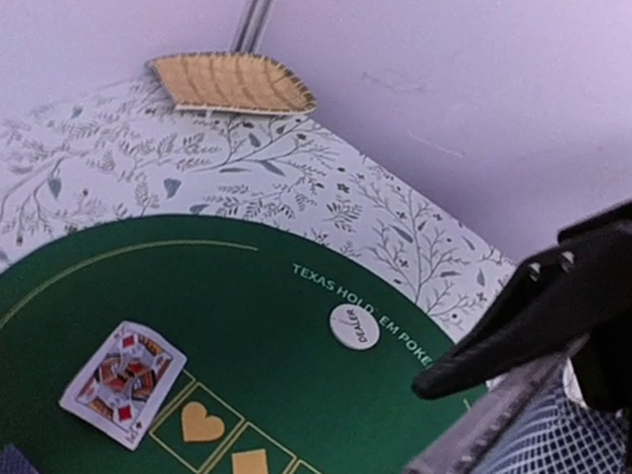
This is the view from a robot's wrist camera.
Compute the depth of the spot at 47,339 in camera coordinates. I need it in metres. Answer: About 0.299 m from the camera.
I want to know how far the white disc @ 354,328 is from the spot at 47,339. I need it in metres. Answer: It's about 0.254 m.
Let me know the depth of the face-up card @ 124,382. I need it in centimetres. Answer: I'd estimate 29.8 cm.
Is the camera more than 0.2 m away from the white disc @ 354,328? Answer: yes
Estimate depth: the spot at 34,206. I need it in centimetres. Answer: Looks like 37.8 cm.
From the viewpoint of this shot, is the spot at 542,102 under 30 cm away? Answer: no
